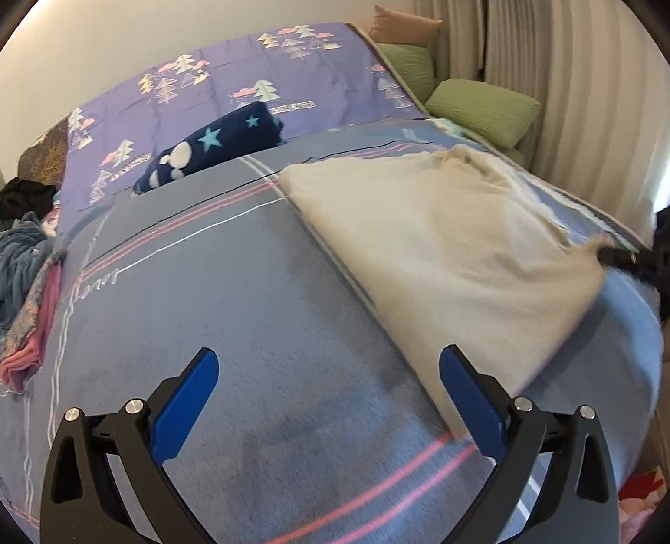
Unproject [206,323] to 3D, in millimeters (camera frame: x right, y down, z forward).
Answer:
(-91, 36, 171)

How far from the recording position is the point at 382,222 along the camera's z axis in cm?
20.4

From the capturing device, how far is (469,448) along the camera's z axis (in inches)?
3.96

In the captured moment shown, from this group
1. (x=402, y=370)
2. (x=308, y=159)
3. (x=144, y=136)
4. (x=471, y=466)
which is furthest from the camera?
(x=144, y=136)

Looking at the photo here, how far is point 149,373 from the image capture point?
0.140 metres

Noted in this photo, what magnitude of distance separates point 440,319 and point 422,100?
4.530ft

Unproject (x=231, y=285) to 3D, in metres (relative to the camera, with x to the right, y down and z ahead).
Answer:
(-0.080, 0.010, 0.196)

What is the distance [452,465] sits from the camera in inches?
3.75

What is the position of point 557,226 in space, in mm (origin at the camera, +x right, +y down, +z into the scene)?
(195, -40, 171)

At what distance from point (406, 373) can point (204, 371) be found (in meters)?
0.104

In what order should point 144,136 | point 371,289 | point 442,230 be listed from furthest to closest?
point 144,136
point 442,230
point 371,289

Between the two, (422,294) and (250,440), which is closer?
(250,440)

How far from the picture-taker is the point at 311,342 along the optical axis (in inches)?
6.19

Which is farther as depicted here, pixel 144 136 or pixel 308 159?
pixel 144 136

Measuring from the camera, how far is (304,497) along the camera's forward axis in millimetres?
91

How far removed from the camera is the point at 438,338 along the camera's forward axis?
0.130m

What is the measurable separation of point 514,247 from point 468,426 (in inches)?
5.50

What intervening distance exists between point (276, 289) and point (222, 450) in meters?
0.117

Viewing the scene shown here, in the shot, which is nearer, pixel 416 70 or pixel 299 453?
pixel 299 453

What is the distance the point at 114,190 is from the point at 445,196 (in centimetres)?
88.1

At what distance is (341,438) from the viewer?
0.114 meters

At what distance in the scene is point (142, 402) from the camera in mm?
60

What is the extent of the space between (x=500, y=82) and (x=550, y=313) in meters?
1.351
